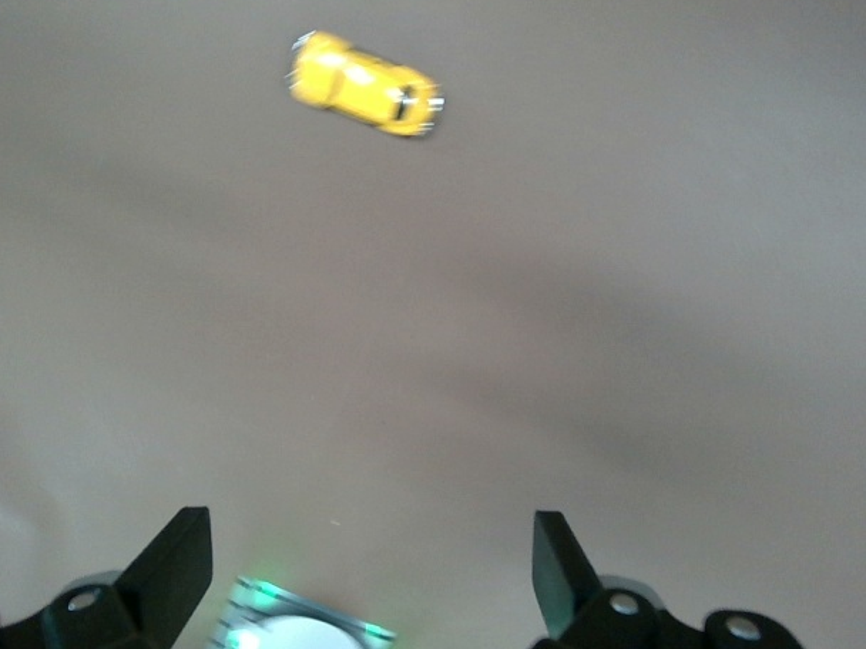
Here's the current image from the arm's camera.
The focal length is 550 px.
Tell me how far the end effector's fingertips are from the car. I need it in cm. Answer in JSON.
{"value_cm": 33.1}

